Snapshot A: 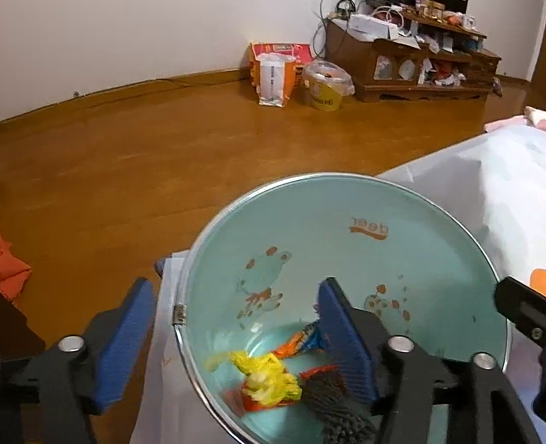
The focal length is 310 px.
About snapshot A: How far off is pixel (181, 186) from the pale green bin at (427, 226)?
The pale green bin at (427, 226) and pixel (181, 186) are 102.3 centimeters apart.
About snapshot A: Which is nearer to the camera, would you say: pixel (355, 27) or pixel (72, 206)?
When pixel (355, 27) and pixel (72, 206) are compared by distance to the camera, the closer is pixel (72, 206).
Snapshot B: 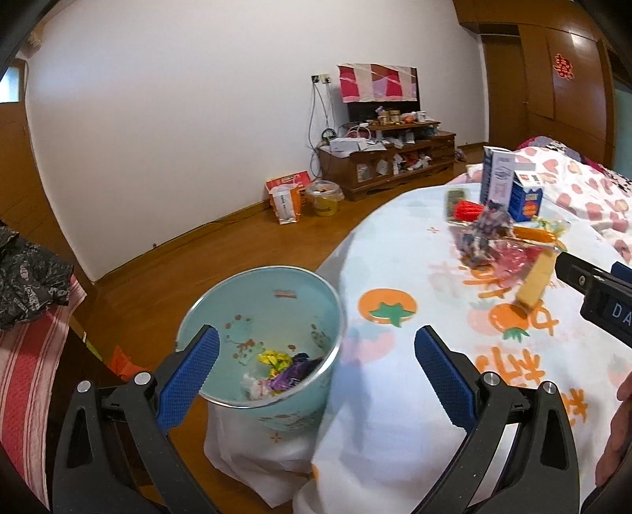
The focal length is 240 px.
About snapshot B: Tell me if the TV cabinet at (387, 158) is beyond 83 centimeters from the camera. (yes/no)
Yes
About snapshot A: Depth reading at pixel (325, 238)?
Pixel (325, 238) lies at roughly 29.1 centimeters from the camera.
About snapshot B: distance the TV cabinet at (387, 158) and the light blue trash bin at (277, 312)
Measured point to point, the TV cabinet at (387, 158) and the light blue trash bin at (277, 312) are 185.0 centimeters apart.
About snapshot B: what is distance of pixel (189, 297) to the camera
The photo places pixel (189, 297) at a depth of 130.9 centimeters.
